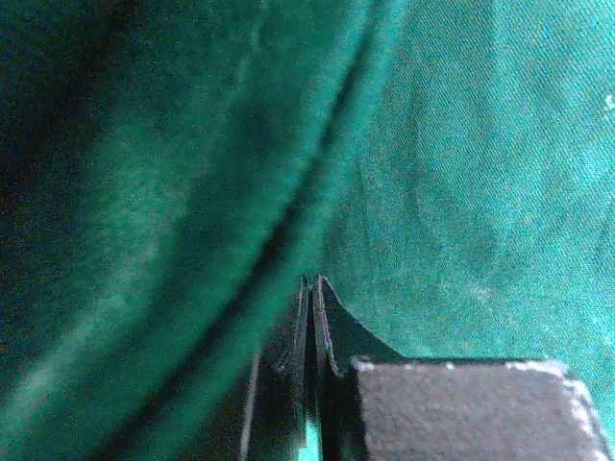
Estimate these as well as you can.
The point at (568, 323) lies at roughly 4.3 inches from the camera.
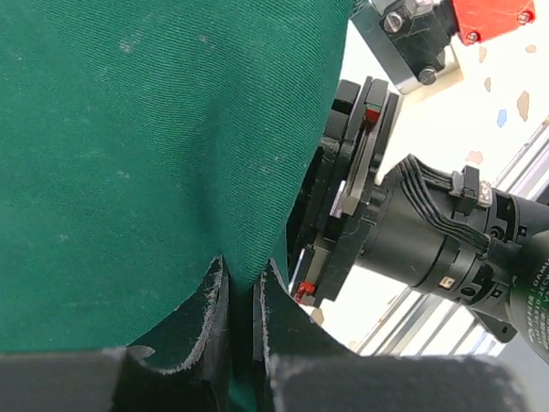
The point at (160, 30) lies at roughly 5.1 inches from the camera.
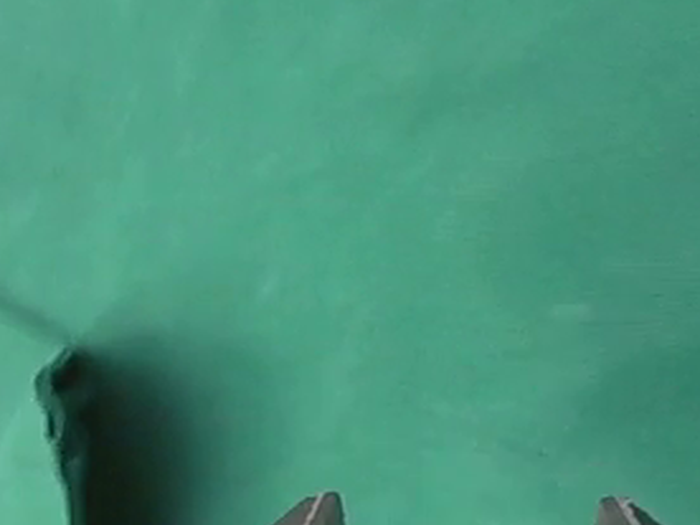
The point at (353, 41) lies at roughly 8.8 inches from the camera.
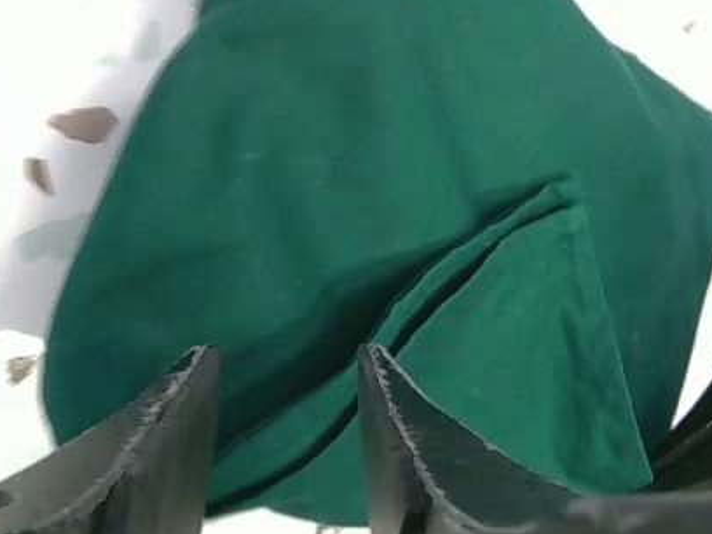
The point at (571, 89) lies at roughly 10.0 inches from the camera.
